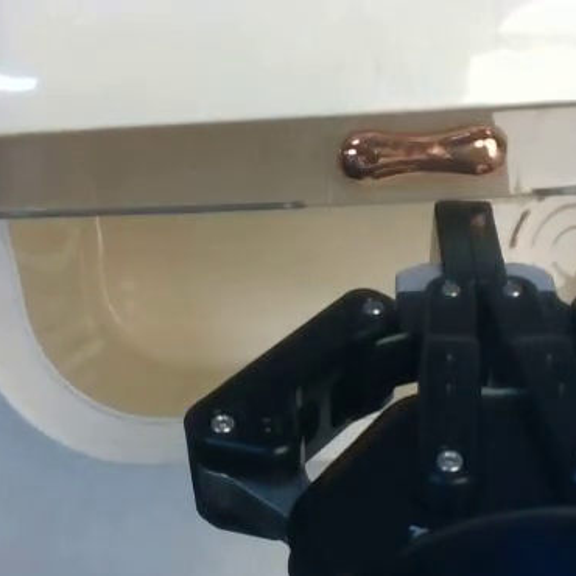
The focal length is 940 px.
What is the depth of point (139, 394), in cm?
43.7
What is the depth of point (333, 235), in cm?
52.2
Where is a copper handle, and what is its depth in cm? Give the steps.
Pixel: (422, 153)
Edge pixels: (338, 155), (506, 149)
Size in pixels = √((506 − 338)² + (155 − 149)²) = 168 px
True size ≈ 4.5 cm
Depth = focal length × true size ÷ size in pixels = 940 × 4.5 ÷ 168 = 25.2 cm
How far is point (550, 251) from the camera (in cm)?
51.4
